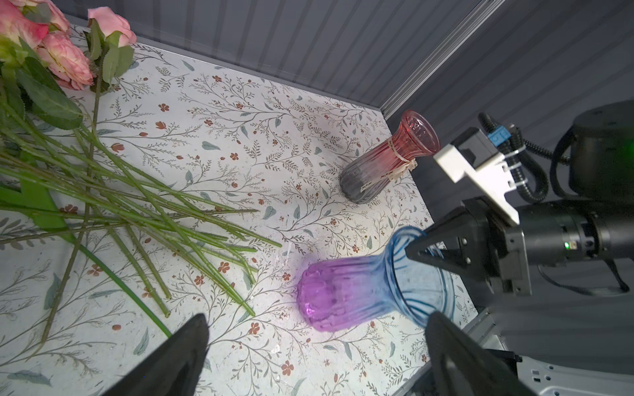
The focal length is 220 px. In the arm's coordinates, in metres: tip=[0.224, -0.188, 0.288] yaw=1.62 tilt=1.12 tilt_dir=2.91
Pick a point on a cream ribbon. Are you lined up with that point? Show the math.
Cream ribbon: at (393, 175)
Spot straight below the gripper: (210, 347)
Error right in the image ≈ 0.268 m
Error up in the image ≈ 0.281 m
Image right, in the arm's axes = (cos(yaw), sin(yaw)) = (cos(1.62), sin(1.62)) = (-0.049, 0.999)
Image up, in the arm's axes = (-sin(yaw), cos(yaw)) = (-0.999, -0.049)
Move = error right × image right + error up × image up = 0.268 × (-0.049, 0.999) + 0.281 × (-0.999, -0.049) = (-0.294, 0.254) m
Target = tip + move = (0.224, -0.188) + (-0.294, 0.254) = (-0.070, 0.066) m
Distance to move = √((-0.294)² + 0.254²) = 0.389 m
Lined up (within 0.02 m)? 0.389 ≥ 0.02, so no
